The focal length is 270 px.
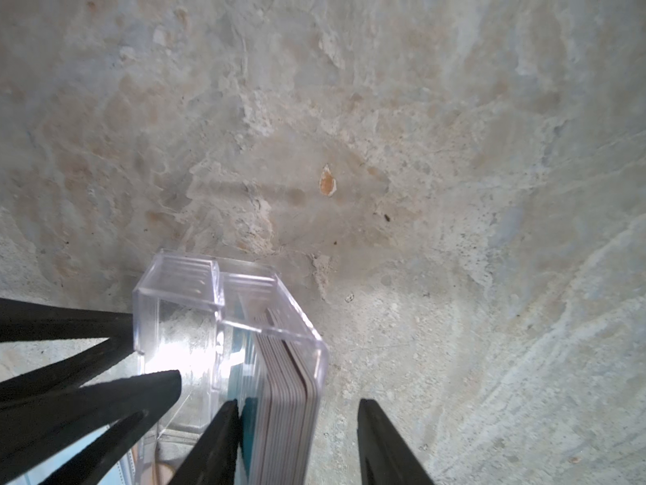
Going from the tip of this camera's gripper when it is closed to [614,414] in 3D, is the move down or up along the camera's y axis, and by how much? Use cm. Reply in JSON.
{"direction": "down", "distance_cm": 3.3}

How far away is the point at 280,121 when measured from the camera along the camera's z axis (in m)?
0.130

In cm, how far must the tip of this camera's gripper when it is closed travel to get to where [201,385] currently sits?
8.4

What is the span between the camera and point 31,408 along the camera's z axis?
64mm

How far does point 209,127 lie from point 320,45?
0.061 metres

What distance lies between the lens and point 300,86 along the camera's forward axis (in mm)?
128

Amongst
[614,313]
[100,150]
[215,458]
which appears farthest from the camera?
[614,313]

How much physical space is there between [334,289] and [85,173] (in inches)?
5.39

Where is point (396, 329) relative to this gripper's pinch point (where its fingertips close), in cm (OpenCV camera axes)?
(4.6, -1.2, 5.5)

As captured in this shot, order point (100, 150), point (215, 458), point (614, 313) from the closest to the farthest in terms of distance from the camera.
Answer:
1. point (215, 458)
2. point (100, 150)
3. point (614, 313)

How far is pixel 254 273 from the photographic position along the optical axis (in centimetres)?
13.6

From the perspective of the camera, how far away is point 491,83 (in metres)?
0.133

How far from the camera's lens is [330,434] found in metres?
0.155

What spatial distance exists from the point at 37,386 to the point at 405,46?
0.195 m

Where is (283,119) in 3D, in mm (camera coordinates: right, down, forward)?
(-19, -53, 130)

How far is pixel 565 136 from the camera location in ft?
0.450

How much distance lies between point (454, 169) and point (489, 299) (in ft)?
0.212

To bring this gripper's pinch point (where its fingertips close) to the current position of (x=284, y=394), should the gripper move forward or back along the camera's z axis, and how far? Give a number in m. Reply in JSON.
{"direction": "back", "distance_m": 0.020}

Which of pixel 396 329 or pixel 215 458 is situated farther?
pixel 396 329

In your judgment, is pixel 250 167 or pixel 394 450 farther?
pixel 250 167

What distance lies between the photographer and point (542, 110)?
5.32 inches

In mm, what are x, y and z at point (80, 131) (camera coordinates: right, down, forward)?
(-118, -51, 125)

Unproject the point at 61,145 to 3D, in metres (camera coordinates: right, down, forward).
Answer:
(-0.129, -0.045, 0.125)

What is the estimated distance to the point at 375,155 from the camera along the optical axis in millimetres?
134

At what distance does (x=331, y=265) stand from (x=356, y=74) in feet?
0.275

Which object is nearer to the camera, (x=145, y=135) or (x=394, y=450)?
(x=394, y=450)

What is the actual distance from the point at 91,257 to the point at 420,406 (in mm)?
195
